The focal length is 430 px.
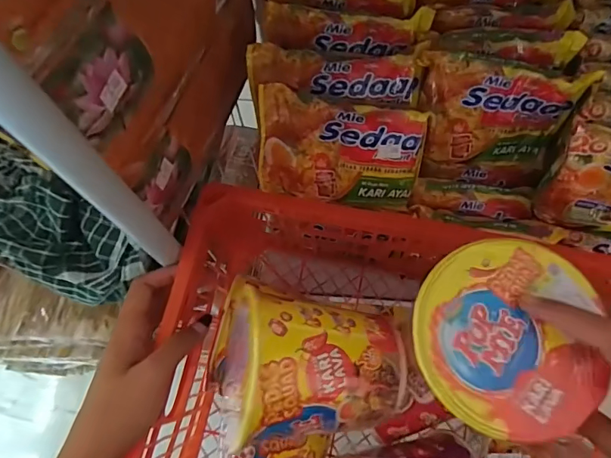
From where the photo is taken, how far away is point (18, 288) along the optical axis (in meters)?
0.530

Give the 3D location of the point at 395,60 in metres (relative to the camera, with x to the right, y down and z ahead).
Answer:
(0.079, -0.146, 0.367)

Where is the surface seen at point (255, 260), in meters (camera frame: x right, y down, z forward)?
(-0.052, 0.033, 0.458)

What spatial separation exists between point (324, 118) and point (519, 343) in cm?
22.8

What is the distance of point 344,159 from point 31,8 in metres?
0.240

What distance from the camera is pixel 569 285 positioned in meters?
0.229

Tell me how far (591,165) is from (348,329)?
0.244 metres

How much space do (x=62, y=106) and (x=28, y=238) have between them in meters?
0.207

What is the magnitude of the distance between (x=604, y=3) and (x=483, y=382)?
398 millimetres

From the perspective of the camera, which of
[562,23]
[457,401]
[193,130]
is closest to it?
[457,401]

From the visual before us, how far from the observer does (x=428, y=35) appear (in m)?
0.378

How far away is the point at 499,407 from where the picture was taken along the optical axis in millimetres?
213

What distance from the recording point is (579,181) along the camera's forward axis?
1.142 feet

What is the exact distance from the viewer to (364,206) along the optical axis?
402 mm

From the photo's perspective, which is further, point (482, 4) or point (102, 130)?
point (482, 4)

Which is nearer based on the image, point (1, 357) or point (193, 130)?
point (193, 130)

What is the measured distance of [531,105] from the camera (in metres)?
0.367

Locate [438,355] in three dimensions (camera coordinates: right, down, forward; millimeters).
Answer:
(71, 67, 222)

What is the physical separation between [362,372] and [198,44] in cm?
26.7

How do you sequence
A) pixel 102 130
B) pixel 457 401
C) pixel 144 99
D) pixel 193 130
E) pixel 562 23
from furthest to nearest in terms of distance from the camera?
pixel 562 23 > pixel 193 130 > pixel 144 99 > pixel 102 130 > pixel 457 401

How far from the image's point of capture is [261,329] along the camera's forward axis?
261 mm

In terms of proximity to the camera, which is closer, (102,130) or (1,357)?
(102,130)

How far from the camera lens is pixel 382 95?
1.242ft
